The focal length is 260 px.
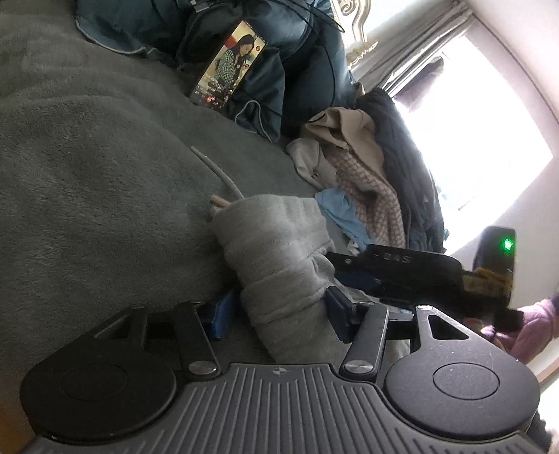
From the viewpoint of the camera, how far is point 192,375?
0.06m

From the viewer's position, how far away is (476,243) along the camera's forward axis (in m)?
1.95

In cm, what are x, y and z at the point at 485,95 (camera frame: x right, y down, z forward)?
(216.6, -139.6, 188.9)

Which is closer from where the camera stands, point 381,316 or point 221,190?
point 381,316

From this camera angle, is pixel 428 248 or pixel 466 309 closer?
pixel 466 309

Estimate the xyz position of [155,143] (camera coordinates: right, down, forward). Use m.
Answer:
(-0.095, -0.064, 0.180)

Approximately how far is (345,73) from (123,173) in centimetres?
62.4

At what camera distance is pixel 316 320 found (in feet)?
0.42

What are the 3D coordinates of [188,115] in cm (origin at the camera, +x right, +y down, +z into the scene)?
(-10.4, -12.8, 27.1)

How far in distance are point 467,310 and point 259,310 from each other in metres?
0.18

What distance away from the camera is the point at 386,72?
1798 mm

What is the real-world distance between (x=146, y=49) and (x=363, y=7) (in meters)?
1.35

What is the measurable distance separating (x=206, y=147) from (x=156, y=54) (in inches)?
8.37

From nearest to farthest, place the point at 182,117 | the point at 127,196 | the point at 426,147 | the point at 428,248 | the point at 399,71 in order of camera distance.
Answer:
the point at 127,196
the point at 182,117
the point at 428,248
the point at 399,71
the point at 426,147

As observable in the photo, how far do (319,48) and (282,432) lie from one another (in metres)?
0.65

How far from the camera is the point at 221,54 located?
1.061 ft

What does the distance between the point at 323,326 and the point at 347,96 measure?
1.996ft

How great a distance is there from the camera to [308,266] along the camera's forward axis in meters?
0.14

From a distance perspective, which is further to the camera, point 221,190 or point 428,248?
point 428,248

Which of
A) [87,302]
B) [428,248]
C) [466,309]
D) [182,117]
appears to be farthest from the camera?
[428,248]

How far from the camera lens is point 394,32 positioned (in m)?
1.59

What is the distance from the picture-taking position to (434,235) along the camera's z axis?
578mm

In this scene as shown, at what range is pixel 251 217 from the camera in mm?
143
